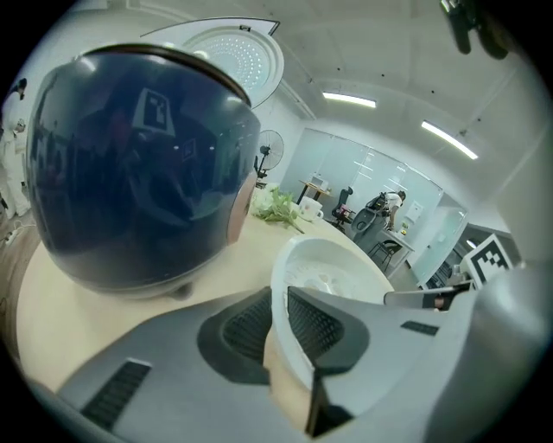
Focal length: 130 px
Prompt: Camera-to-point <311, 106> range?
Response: 3212 millimeters

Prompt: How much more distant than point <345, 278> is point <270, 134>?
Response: 1968 millimeters

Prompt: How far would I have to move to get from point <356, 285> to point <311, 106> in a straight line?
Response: 4939 millimeters

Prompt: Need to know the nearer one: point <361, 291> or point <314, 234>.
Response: point <361, 291>

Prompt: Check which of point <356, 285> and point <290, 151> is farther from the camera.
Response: point <290, 151>

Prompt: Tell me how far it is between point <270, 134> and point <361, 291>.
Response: 2647 millimeters

